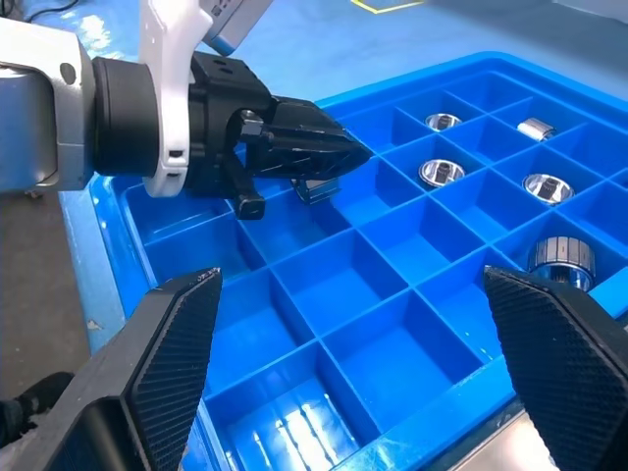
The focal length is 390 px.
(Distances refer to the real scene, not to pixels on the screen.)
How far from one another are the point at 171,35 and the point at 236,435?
17.2 centimetres

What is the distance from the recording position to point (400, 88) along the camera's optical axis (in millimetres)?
300

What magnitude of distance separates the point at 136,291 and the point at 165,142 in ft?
0.231

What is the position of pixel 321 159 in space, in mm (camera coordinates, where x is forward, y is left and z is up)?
(198, -7, 38)

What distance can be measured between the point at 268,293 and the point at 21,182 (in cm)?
12.3

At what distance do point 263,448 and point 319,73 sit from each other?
0.394 m

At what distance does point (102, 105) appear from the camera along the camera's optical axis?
0.149 m

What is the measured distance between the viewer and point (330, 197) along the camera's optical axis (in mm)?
241

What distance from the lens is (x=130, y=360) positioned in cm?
6.3

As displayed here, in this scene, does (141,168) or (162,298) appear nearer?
(162,298)

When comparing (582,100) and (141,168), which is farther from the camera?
(582,100)

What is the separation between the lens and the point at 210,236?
23.2 centimetres

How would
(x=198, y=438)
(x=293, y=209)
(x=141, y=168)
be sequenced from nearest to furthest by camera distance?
(x=198, y=438), (x=141, y=168), (x=293, y=209)

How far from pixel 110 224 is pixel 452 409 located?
7.28 inches

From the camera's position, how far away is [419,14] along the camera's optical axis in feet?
1.856

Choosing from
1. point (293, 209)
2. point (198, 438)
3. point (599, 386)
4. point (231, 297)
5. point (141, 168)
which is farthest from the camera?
point (293, 209)

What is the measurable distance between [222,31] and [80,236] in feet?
0.576

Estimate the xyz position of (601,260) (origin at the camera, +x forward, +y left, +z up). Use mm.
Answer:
(208, -159, -14)

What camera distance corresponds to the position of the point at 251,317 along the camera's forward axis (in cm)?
21.8

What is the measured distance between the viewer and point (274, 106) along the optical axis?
0.187 m

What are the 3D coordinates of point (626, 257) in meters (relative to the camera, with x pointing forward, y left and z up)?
(0.200, -0.165, -0.012)

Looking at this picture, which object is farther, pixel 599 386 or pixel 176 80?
pixel 176 80

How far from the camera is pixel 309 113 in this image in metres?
0.201
